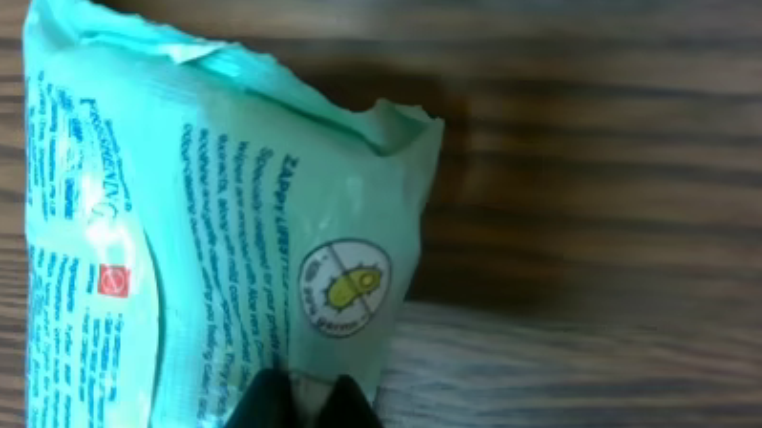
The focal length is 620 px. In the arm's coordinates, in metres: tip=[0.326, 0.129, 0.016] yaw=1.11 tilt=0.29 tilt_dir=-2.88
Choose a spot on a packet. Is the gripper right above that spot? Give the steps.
Packet: at (228, 195)
Where the gripper would land: (339, 331)
Offset right in the image ≈ -0.010 m
Offset up in the image ≈ 0.034 m
Image right, in the arm's axes = (cos(yaw), sin(yaw)) = (cos(1.11), sin(1.11)) = (0.445, 0.896)
Image up, in the arm's axes = (-sin(yaw), cos(yaw)) = (-0.896, 0.445)
Move = offset right * image right + offset up * image up = -0.010 * (0.445, 0.896) + 0.034 * (-0.896, 0.445) = (-0.035, 0.006) m
New position = tip + move = (0.326, 0.129) + (-0.035, 0.006) = (0.291, 0.135) m
Distance to move = sqrt((-0.035)^2 + 0.006^2) = 0.036 m
Lined up (within 0.02 m)? 0.036 >= 0.02, so no
